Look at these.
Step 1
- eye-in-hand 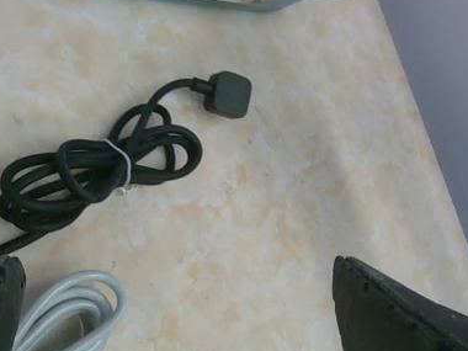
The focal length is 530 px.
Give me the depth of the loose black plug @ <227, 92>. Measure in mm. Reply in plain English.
The z-distance from the camera to the loose black plug @ <227, 92> is 441mm.
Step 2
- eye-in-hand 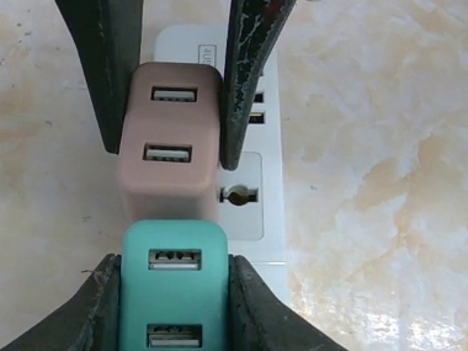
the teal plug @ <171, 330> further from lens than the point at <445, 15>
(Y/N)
N
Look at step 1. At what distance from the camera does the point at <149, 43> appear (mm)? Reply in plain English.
The range from the camera to the point at <149, 43> is 445mm.
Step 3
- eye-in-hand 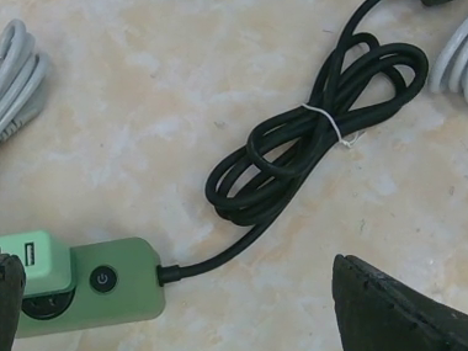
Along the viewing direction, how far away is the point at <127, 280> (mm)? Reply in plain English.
The camera's distance to the point at <127, 280> comes out to 302mm.
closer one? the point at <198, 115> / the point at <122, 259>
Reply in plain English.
Between the point at <122, 259> and the point at <198, 115>, the nearer to the camera turns out to be the point at <122, 259>.
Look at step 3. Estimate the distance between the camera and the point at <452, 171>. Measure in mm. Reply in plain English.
From the look of it, the point at <452, 171> is 354mm from the camera.
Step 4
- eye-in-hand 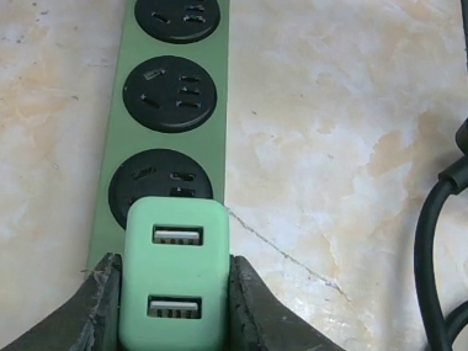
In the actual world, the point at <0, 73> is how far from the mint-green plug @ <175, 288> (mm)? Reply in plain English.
The direct distance between the point at <0, 73> and the mint-green plug @ <175, 288> works out to 164mm.
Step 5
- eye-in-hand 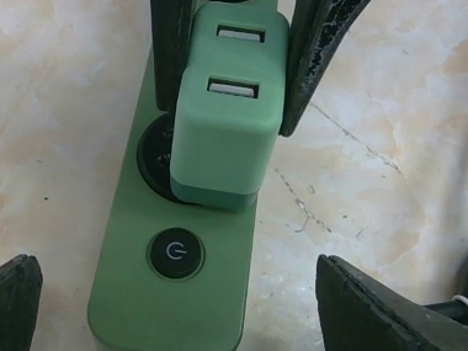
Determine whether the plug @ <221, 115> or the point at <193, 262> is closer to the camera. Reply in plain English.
For the plug @ <221, 115> versus the point at <193, 262>, closer to the camera is the plug @ <221, 115>.
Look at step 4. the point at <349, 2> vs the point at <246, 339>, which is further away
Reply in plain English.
Given the point at <349, 2> and the point at <246, 339>, the farther one from the lens is the point at <349, 2>.
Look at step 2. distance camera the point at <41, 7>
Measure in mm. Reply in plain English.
The camera is separated from the point at <41, 7> by 260mm.
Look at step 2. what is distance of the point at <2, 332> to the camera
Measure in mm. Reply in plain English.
Relative to the camera, the point at <2, 332> sits at a depth of 184mm.
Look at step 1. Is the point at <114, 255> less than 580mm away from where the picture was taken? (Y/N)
Y
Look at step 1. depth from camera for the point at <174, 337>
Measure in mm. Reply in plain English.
The point at <174, 337> has a depth from the camera of 369mm.
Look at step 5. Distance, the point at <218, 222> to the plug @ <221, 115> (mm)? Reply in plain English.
Between the point at <218, 222> and the plug @ <221, 115>, the distance is 47mm.
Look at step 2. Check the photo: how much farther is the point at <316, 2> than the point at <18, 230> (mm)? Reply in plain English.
The point at <316, 2> sits deeper in the scene than the point at <18, 230>, by 72mm.
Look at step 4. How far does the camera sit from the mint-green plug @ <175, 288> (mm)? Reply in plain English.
The camera's distance to the mint-green plug @ <175, 288> comes out to 121mm.
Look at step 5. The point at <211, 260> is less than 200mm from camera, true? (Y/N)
Y
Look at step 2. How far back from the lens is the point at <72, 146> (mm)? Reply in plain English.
The camera depth at the point at <72, 146> is 224mm.
